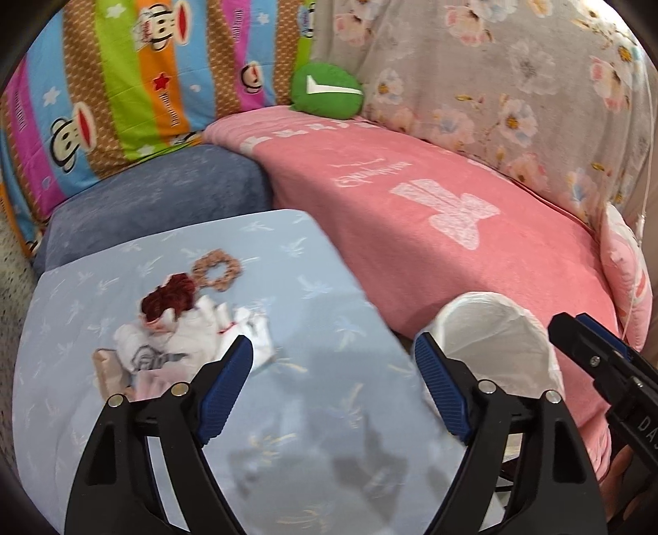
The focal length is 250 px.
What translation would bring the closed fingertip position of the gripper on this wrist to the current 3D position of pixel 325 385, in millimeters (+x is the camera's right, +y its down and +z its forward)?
(-10, 92, 125)

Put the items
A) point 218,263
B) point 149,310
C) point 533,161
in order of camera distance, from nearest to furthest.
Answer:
1. point 149,310
2. point 218,263
3. point 533,161

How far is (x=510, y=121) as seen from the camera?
630mm

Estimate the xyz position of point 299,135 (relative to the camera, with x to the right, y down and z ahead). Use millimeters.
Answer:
(-116, -437, 739)

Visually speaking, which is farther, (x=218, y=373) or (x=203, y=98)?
(x=203, y=98)

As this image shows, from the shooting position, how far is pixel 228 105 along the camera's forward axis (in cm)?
80.2

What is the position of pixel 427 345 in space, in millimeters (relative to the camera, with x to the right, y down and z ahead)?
(40, 33, 101)

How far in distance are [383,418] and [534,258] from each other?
18.24 inches

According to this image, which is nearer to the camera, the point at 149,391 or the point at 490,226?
the point at 149,391

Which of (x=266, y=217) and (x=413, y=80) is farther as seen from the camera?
(x=413, y=80)

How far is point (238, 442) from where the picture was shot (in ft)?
0.64

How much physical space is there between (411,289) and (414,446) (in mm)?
306

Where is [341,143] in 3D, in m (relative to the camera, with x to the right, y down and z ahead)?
(0.020, -0.395, 0.724)

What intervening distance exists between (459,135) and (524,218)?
489 millimetres

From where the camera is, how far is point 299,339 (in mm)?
294

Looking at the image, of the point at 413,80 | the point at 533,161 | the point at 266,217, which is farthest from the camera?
the point at 413,80

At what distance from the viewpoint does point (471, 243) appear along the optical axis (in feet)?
1.36

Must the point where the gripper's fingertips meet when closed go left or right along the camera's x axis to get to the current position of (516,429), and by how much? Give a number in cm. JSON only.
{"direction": "right", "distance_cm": 6.1}

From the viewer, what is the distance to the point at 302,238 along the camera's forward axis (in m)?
0.43

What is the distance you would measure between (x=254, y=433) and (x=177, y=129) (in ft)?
3.24

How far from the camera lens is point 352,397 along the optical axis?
0.25 m

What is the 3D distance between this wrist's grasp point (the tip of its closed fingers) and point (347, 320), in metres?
0.20

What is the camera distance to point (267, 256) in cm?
38.9

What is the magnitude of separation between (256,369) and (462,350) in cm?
38.3

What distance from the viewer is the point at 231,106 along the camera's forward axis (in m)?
0.82

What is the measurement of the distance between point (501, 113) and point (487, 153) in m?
0.18

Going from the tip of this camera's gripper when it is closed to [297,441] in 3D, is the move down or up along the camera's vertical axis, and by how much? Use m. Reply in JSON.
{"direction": "down", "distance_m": 0.135}
